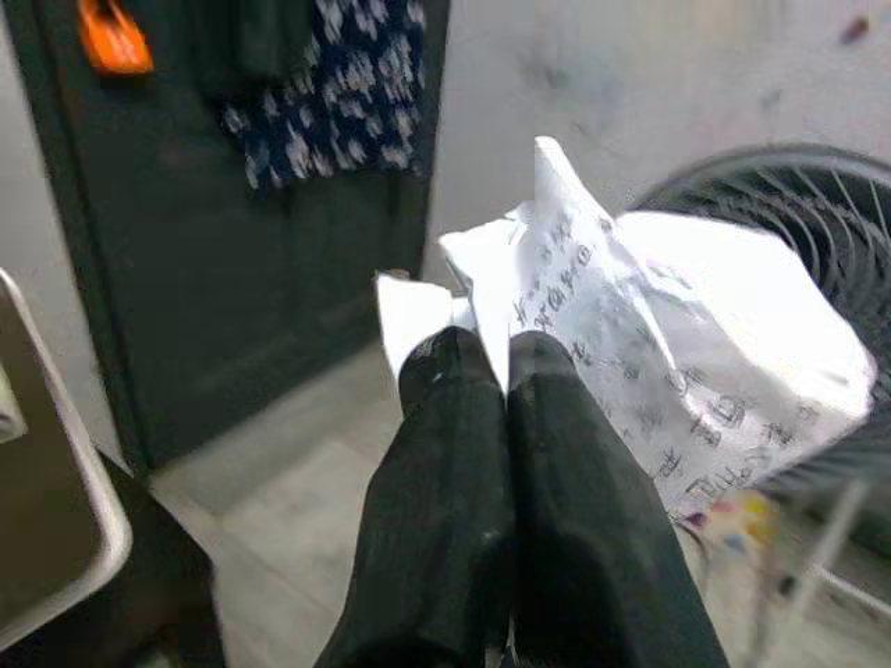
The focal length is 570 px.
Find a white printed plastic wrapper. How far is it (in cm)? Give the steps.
Location: (703, 340)
Edge pixels: (511, 213), (821, 447)
Size in the image = sqrt((821 - 511)^2 + (447 - 213)^2) = 388 px
Physical size ≈ 7.1 cm
Depth = focal length * physical size / size in the image = 570 * 7.1 / 388 = 10.4 cm
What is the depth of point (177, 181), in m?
0.855
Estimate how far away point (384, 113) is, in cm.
103.8
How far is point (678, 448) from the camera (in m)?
0.106
